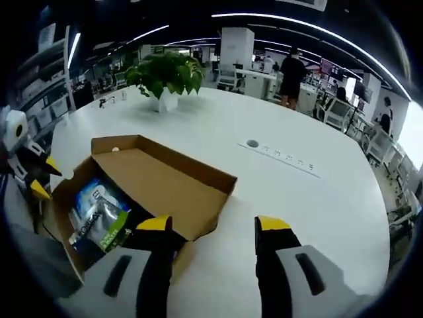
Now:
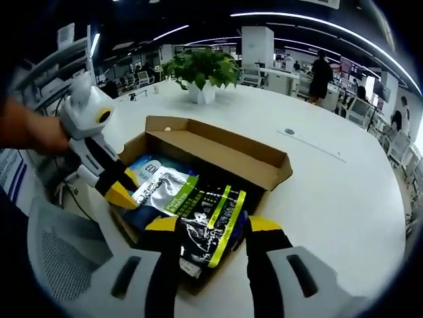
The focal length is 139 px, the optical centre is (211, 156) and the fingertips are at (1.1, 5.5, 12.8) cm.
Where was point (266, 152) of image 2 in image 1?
[214, 177]
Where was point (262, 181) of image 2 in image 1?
[188, 225]
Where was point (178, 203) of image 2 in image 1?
[109, 240]
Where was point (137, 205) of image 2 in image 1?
[79, 237]
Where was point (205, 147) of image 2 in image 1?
[149, 171]
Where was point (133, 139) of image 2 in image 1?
[82, 163]
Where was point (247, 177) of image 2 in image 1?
[177, 218]
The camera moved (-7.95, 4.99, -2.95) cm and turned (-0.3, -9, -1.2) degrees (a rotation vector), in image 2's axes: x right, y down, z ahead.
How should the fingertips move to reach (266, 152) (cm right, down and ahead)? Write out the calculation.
In image 1: (214, 177)
Lens distortion: too large to triangulate
Depth ≈ 30.9 cm
Right of the camera ≈ 12.8 cm
Down from the camera ≈ -0.9 cm
From the fingertips = (right, down, depth) - fingertips = (12.8, -0.9, 30.9) - (1.1, 5.5, 12.8) = (11.7, -6.4, 18.1) cm
Between the fingers? no
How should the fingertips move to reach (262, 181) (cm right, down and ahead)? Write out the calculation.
In image 1: (188, 225)
Lens distortion: too large to triangulate
Depth ≈ 19.0 cm
Right of the camera ≈ 7.2 cm
Down from the camera ≈ 3.7 cm
From the fingertips = (right, down, depth) - fingertips = (7.2, 3.7, 19.0) - (1.1, 5.5, 12.8) = (6.1, -1.8, 6.2) cm
Between the fingers? no
